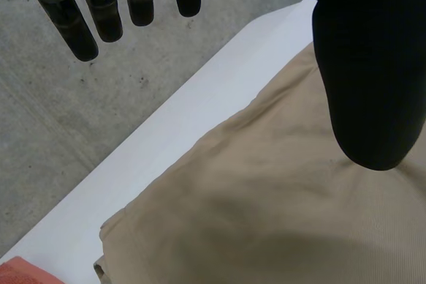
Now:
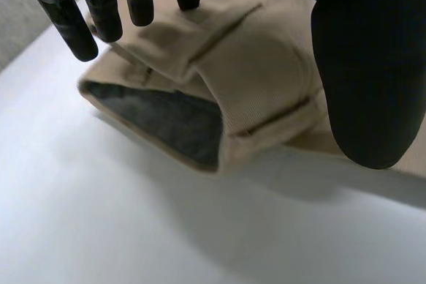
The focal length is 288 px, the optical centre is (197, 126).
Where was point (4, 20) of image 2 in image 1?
[101, 128]
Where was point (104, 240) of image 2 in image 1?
out of view
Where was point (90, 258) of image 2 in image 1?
out of view
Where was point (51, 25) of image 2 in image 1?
[135, 130]
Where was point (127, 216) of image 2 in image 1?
out of view
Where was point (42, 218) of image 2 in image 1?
out of view
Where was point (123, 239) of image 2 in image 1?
out of view
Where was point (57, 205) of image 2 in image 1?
out of view
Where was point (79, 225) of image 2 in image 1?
out of view
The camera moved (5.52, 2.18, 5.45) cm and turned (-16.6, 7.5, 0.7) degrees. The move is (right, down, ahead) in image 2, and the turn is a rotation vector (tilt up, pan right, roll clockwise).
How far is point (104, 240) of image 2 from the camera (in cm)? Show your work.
Match in image 1: out of view, so can't triangulate
Depth ≈ 26.1 cm
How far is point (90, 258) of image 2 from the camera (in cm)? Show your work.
Match in image 1: out of view, so can't triangulate
Depth ≈ 25.5 cm
